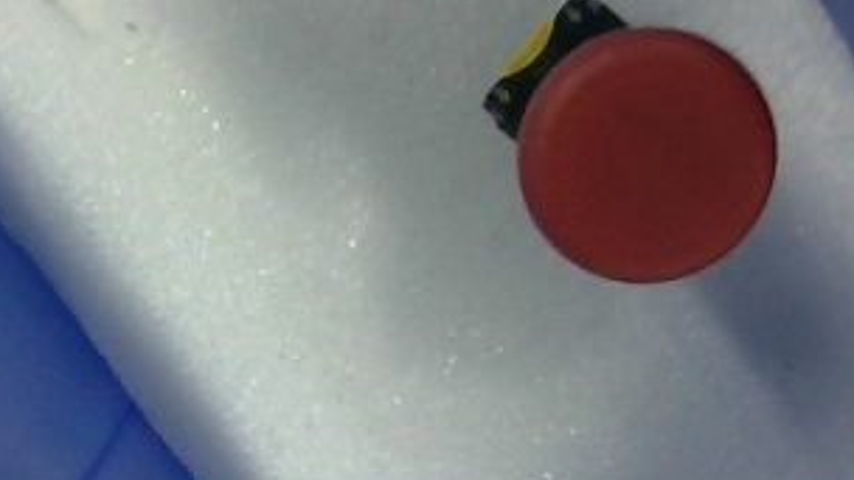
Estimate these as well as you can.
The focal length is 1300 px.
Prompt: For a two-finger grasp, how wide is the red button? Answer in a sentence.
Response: A grasp on the red button requires a jaw opening of about 0.037 m.

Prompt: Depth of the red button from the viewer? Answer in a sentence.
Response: Looking through the camera, the red button is about 0.190 m away.

